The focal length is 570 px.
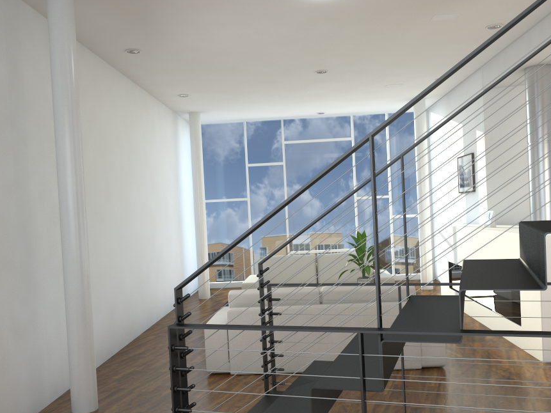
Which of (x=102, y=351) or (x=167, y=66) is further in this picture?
(x=167, y=66)

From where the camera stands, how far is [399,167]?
8203mm

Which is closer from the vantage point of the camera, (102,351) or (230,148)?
(102,351)

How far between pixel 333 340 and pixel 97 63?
9.31ft

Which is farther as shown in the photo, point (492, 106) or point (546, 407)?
point (492, 106)

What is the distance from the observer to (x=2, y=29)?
3.11 metres

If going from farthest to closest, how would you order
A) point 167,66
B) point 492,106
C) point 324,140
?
point 324,140
point 492,106
point 167,66

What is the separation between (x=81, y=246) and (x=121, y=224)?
1735 millimetres

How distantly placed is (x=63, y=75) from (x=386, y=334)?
2.34 metres

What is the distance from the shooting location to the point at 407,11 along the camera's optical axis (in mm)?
3900

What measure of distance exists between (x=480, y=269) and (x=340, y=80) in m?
3.99

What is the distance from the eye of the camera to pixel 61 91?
319cm

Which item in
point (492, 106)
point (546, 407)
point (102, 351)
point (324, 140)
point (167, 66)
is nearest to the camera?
point (546, 407)

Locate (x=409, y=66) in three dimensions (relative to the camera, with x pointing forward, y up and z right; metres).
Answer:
(5.47, 1.33, 1.28)

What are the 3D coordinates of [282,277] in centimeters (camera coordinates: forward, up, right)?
(642, -80, 8)

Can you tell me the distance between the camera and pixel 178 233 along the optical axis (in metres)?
7.07

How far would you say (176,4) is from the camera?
355cm

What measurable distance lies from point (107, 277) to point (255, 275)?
2365mm

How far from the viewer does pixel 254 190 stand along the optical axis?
8.30 m

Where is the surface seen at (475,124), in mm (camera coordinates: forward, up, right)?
(6000, 861, 2096)

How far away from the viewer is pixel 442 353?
12.2ft

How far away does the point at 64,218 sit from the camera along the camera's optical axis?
319 centimetres

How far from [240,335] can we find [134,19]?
2216 mm
